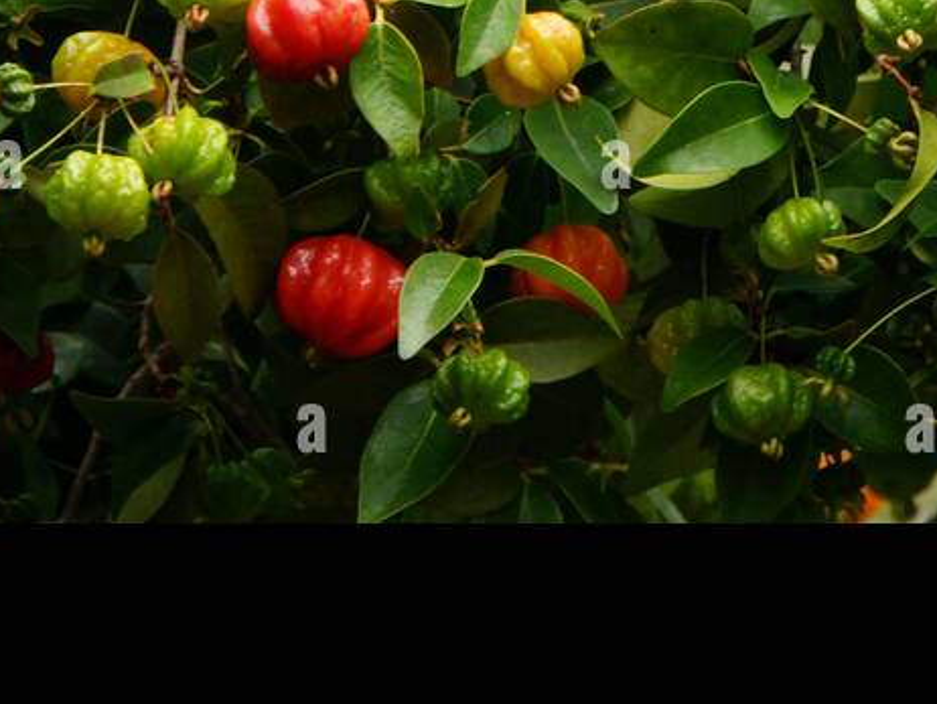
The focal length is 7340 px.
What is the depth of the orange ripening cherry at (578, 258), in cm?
157.9
